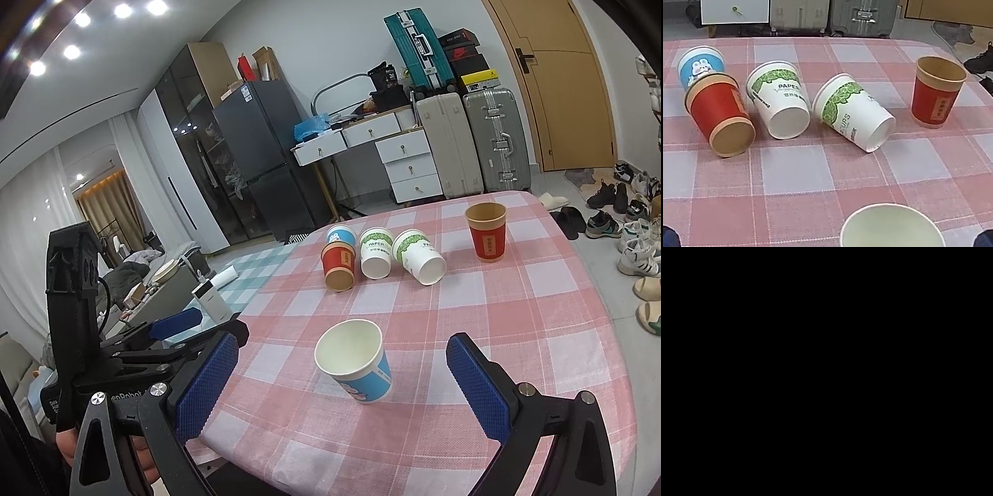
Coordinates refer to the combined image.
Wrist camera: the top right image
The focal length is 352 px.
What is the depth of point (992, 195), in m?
0.39
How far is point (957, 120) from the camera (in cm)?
50.8
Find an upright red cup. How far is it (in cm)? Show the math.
Location: (937, 100)
Opposite edges: (913, 88), (959, 94)
Span in pixels = √((959 - 913)² + (94 - 88)²) = 46 px
Real span ≈ 6.3 cm
Distance from the camera = focal length · real span / span in pixels = 352 · 6.3 / 46 = 48.2 cm
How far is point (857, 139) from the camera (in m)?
0.41
